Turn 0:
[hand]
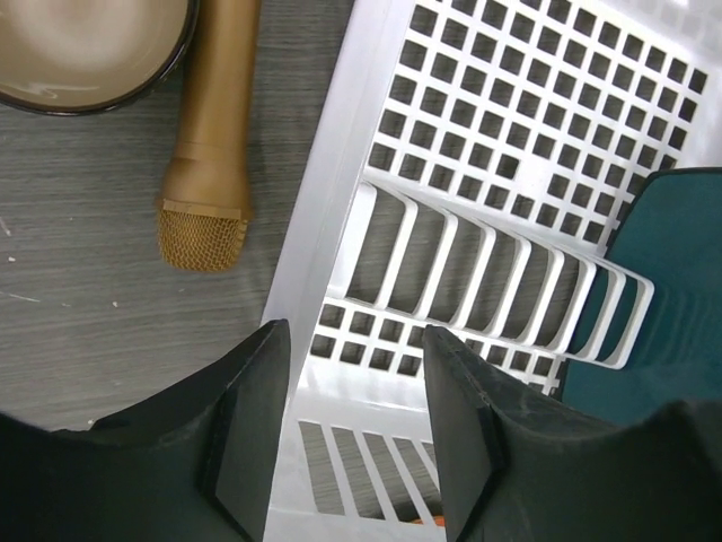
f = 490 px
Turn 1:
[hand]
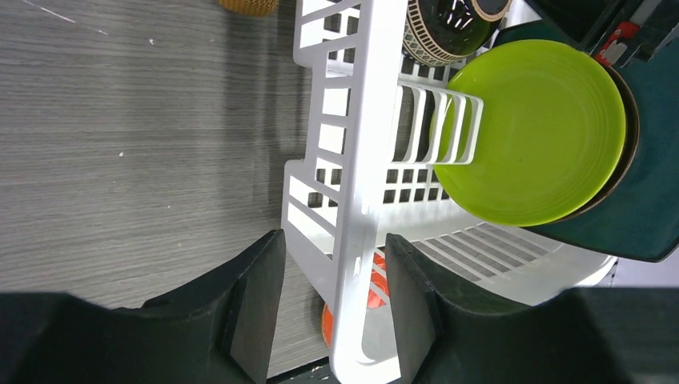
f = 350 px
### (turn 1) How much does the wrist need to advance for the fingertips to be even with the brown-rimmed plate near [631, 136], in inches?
4.5

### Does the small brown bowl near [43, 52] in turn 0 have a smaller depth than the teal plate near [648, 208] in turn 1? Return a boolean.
True

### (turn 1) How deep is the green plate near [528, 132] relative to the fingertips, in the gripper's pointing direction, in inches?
5.7

